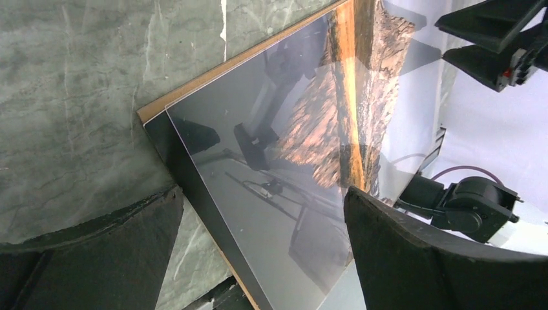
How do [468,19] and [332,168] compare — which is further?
[468,19]

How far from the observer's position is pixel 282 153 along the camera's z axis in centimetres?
20.6

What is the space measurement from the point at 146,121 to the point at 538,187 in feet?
2.47

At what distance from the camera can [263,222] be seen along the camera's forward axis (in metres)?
0.22

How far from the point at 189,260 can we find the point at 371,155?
0.24m

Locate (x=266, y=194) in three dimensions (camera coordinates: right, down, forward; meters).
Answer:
(-0.005, 0.028, 0.210)

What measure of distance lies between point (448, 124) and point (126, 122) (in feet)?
2.35

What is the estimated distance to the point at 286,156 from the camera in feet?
0.70

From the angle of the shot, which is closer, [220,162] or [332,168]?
[220,162]

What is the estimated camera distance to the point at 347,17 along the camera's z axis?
209mm

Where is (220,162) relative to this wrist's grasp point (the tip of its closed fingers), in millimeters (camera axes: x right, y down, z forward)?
(-25, -14, 15)

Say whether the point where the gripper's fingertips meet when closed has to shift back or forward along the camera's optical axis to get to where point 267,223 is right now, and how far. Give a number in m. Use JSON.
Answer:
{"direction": "forward", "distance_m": 0.072}

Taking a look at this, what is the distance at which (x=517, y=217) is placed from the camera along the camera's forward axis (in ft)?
1.18

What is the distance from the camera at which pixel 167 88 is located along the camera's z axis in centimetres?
12.9

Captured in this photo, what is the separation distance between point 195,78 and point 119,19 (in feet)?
0.13

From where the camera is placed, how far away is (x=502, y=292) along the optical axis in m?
0.05

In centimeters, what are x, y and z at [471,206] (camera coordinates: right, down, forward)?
(27.2, 6.8, 37.9)

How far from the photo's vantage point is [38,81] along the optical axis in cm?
9.4

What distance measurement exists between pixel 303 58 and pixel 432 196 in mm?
350

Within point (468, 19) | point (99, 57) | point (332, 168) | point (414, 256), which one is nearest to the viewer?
point (414, 256)

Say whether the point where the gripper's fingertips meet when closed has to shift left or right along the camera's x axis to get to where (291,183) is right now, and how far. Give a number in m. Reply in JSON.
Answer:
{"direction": "right", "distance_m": 0.021}

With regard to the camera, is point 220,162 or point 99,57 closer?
point 99,57

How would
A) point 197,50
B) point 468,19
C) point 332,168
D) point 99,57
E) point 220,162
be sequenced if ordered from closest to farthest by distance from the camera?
point 99,57, point 197,50, point 220,162, point 332,168, point 468,19

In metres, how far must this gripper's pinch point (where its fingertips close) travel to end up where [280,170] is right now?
0.07

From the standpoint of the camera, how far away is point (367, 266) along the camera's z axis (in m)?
0.11

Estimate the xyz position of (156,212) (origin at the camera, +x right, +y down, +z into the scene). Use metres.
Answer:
(-0.049, 0.023, 0.116)

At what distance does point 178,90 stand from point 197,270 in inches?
4.70
